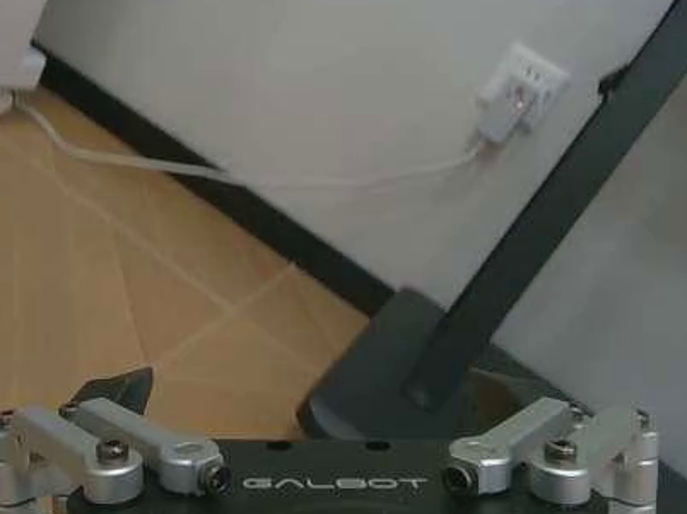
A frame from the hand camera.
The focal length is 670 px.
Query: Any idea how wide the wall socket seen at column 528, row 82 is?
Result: 8 centimetres
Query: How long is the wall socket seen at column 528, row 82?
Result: 13 centimetres
